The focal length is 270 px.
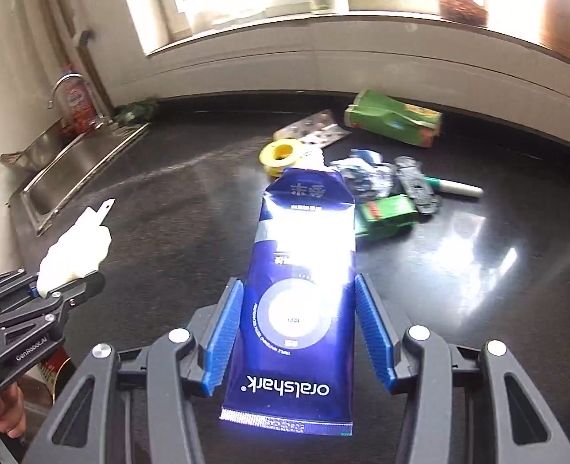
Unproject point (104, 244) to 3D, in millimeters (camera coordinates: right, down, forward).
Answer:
(-153, 12, 193)

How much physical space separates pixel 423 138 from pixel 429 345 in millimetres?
326

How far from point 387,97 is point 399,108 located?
0.098ft

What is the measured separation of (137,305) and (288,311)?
21.6 cm

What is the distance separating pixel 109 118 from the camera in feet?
2.110

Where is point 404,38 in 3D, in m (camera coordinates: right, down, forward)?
(0.164, -0.267, 0.281)

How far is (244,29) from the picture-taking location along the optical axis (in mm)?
378

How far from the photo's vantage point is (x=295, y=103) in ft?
1.453

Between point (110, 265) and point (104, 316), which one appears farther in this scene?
point (110, 265)

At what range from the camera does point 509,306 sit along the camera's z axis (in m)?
0.170

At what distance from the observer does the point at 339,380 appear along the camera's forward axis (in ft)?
0.309

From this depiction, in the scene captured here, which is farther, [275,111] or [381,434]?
[275,111]

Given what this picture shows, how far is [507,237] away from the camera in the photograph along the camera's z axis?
0.211 metres

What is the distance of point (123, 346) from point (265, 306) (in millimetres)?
207

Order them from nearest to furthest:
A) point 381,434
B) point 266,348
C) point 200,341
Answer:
point 200,341 < point 266,348 < point 381,434

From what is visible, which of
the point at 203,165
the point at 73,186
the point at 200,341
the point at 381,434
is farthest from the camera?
the point at 73,186

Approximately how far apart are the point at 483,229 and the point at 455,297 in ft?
0.296

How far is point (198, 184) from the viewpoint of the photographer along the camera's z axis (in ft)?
1.206

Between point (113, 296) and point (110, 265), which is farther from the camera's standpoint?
point (110, 265)

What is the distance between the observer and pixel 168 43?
55.4 centimetres

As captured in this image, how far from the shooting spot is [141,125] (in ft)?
1.946

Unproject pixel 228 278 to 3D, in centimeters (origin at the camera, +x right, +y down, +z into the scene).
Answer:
(-5.4, 4.5, 25.5)

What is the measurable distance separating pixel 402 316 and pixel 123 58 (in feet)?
2.832
